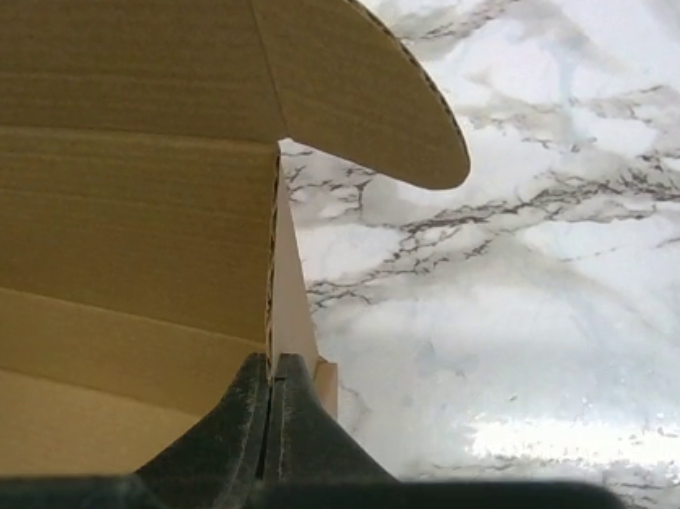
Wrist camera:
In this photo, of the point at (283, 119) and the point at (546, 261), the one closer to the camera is the point at (283, 119).
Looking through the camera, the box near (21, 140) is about 5.6 in away.
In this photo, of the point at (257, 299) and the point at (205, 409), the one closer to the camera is the point at (257, 299).
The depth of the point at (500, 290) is 9.9 in.
